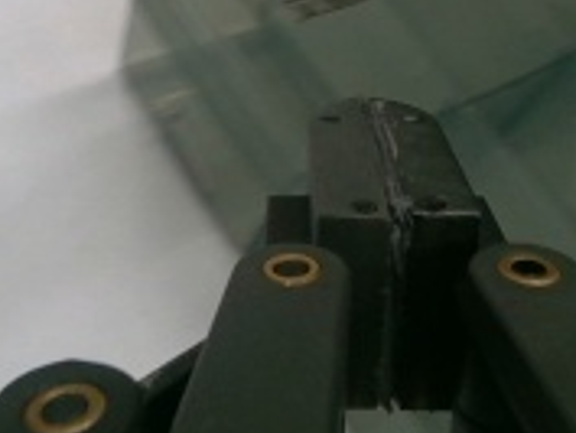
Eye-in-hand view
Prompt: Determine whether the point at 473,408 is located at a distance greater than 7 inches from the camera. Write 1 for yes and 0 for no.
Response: 0

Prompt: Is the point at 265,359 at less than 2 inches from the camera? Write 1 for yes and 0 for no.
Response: 0

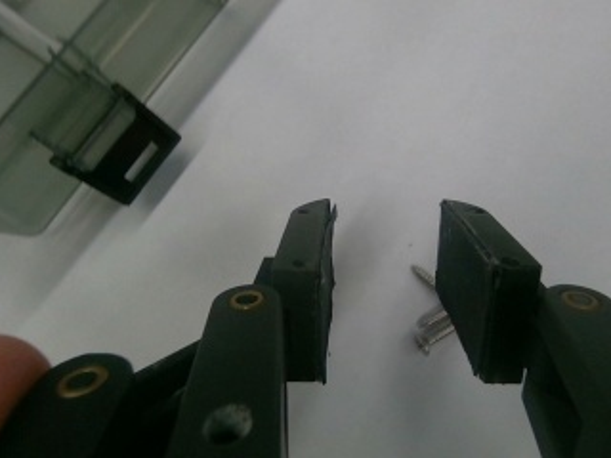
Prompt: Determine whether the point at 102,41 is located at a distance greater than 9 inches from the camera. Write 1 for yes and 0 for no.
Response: 0

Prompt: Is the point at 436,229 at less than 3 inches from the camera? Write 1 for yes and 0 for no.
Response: 0

